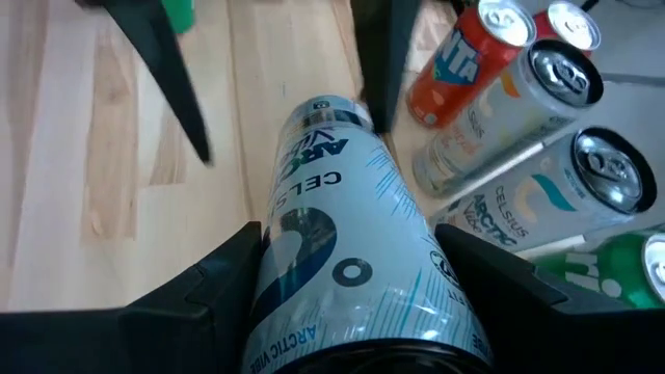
**Find the difference in distance from the camera, pixel x=526, y=230 versus pixel x=446, y=279.
Options: 14.2 centimeters | 6.9 centimeters**
14.2 centimeters

**Tell me the distance from the viewpoint to pixel x=427, y=321.
Options: 13.0 centimeters | 6.1 centimeters | 19.0 centimeters | 8.9 centimeters**
6.1 centimeters

**what is distance between pixel x=446, y=279 and pixel x=331, y=175
Options: 7.6 centimeters | 4.4 centimeters**
4.4 centimeters

**Depth estimate for pixel x=182, y=124, please.
Options: 11.7 centimeters | 6.1 centimeters | 3.2 centimeters**
11.7 centimeters

**Say the depth of pixel x=116, y=54.
Options: 35.9 centimeters | 52.2 centimeters | 24.7 centimeters**
35.9 centimeters

**Can you tell me which is farther away, pixel x=179, y=256 or pixel x=331, y=175?
Options: pixel x=179, y=256 | pixel x=331, y=175**
pixel x=179, y=256

**How far is it from pixel x=427, y=321 over to pixel x=116, y=54?
Options: 29.0 centimeters | 42.0 centimeters**
42.0 centimeters

